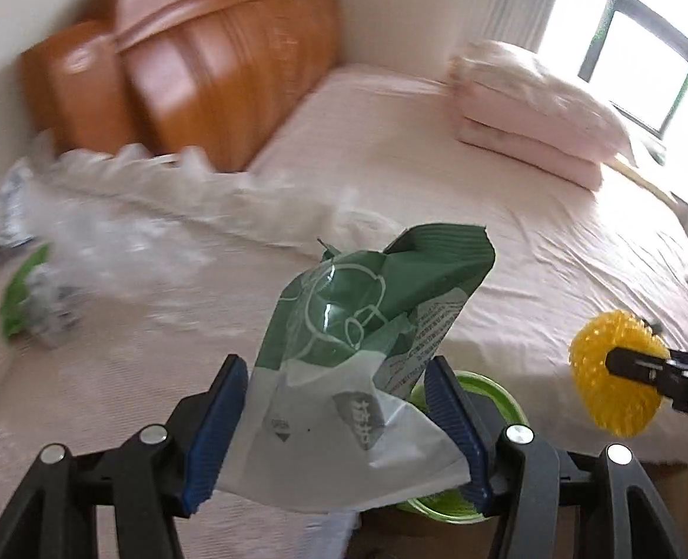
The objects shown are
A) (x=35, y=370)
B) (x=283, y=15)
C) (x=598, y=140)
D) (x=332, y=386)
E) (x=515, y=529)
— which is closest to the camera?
(x=515, y=529)

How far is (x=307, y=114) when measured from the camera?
1.149 m

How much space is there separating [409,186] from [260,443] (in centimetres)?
95.3

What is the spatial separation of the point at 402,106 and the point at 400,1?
620 mm

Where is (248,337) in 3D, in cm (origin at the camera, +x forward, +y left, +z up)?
(28.7, 7.8, -4.7)

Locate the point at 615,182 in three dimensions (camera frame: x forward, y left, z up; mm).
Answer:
(1301, -1272, 452)

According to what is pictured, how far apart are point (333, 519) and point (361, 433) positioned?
20.2 centimetres

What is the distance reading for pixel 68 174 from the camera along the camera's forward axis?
38.6 cm

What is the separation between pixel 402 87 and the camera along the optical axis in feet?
4.697

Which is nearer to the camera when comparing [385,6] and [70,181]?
[70,181]

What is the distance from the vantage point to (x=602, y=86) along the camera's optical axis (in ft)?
5.927

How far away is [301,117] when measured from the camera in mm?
1126

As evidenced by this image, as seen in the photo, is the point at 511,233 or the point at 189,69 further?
the point at 511,233

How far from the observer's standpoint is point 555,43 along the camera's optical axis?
1.619 m

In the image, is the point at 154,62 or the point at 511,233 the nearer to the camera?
the point at 154,62

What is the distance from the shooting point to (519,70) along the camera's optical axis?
978mm

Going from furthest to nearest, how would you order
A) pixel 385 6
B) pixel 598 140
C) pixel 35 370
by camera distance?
pixel 385 6 > pixel 598 140 > pixel 35 370

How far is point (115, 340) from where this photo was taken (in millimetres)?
265

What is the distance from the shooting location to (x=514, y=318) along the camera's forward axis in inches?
28.72

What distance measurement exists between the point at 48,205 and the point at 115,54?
0.276 m

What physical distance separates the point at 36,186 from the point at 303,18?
105.1cm

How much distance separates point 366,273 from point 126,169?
0.420 metres

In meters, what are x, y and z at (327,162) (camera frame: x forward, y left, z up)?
(0.983, 0.045, 0.328)
